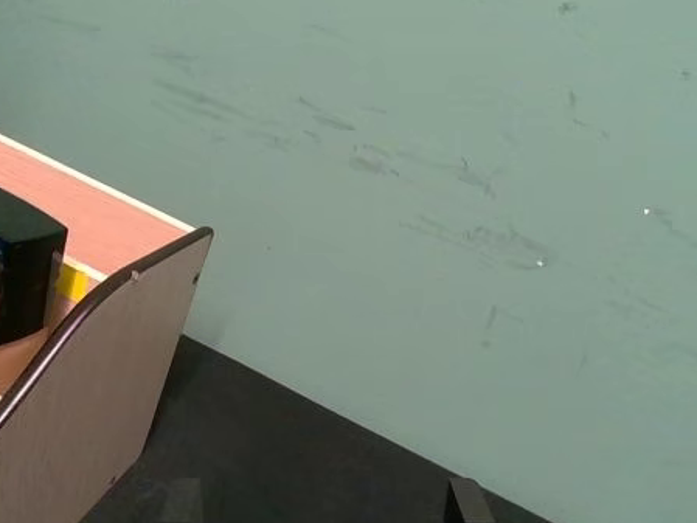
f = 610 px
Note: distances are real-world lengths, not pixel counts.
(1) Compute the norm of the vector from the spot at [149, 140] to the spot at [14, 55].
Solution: Around 4.6 inches.
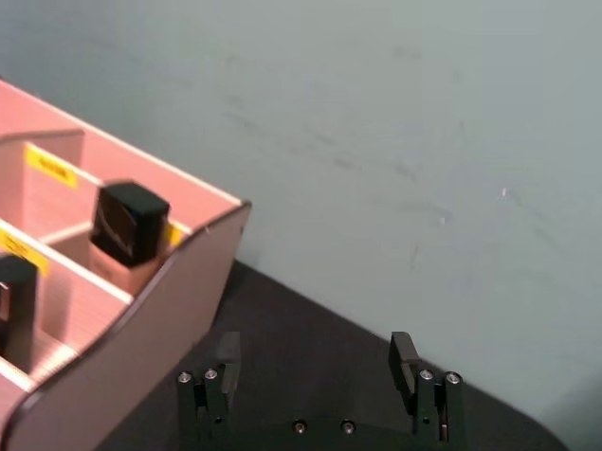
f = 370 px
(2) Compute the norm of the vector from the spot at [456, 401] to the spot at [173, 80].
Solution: Around 17.2 inches.
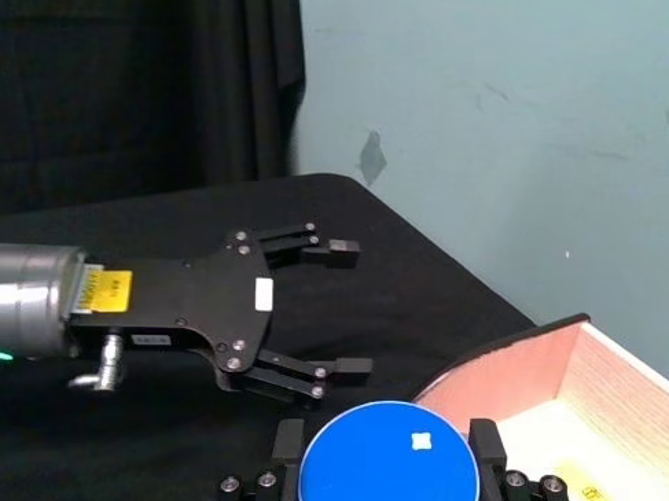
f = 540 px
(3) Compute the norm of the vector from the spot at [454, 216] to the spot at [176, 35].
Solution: Around 21.0 inches.
